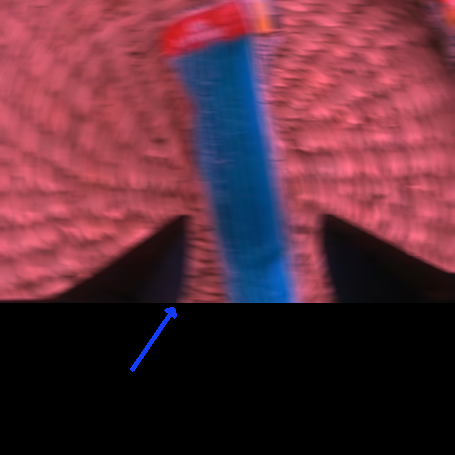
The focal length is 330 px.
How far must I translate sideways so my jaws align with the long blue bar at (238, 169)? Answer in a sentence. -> The left/right gap between the gripper fingers and the long blue bar at (238, 169) measures 6 millimetres to the left.
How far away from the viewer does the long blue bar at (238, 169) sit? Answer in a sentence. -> The distance from the camera to the long blue bar at (238, 169) is 106 millimetres.
